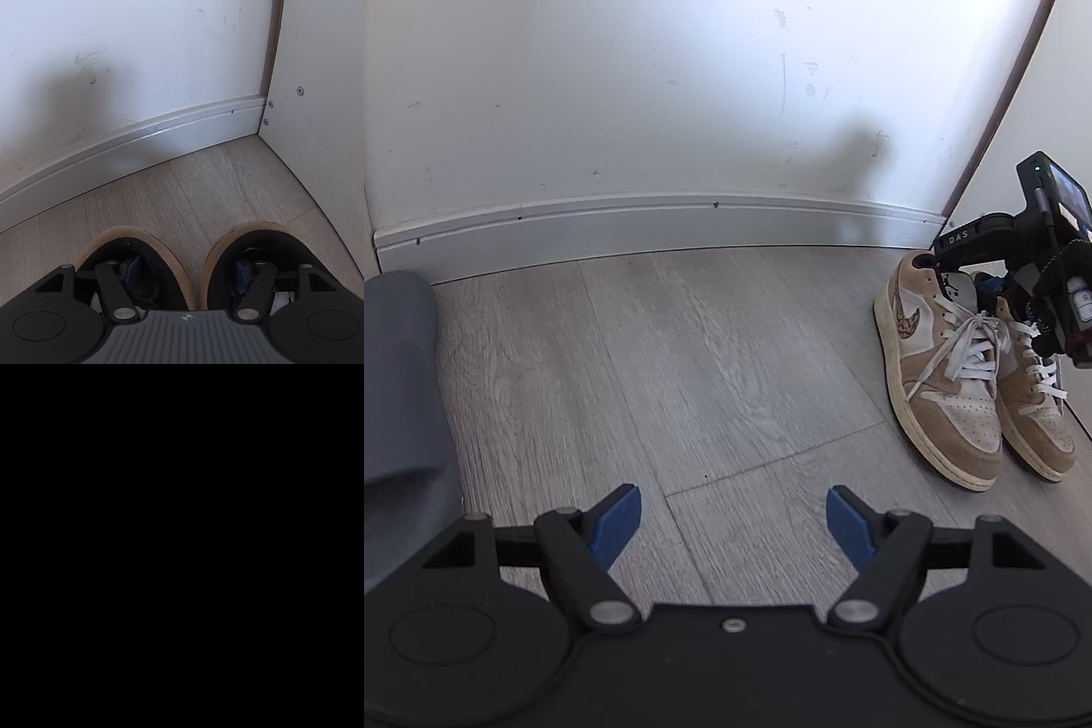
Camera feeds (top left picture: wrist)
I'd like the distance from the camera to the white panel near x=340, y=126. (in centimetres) Approx. 15.6 cm.
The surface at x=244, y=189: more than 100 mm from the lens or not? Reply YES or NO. YES.
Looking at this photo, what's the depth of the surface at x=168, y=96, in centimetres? Approx. 18.8 cm.
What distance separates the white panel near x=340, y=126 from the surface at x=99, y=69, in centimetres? Approx. 22.3 cm.
